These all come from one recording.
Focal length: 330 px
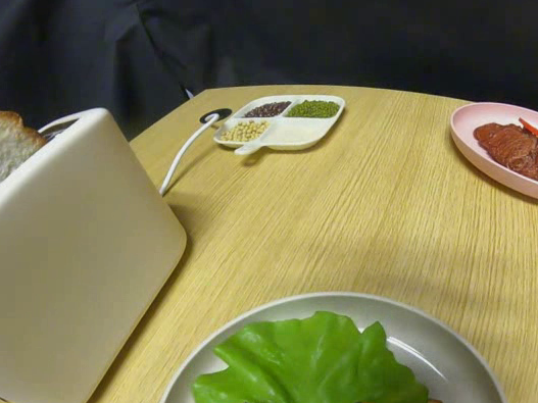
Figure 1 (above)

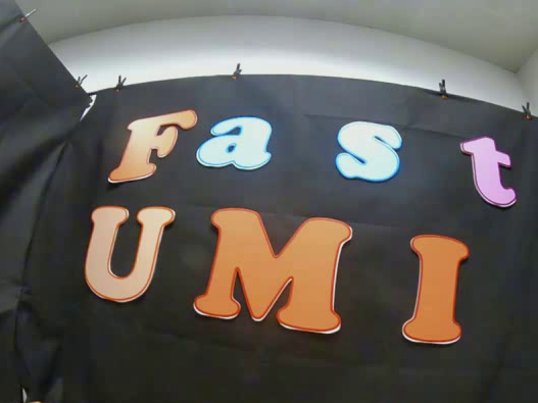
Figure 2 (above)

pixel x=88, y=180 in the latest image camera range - 44.9 inches.
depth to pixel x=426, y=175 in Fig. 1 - 12.2 inches.
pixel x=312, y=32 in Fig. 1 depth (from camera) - 25.2 inches.
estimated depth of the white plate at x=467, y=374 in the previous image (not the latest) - 5.3 inches.
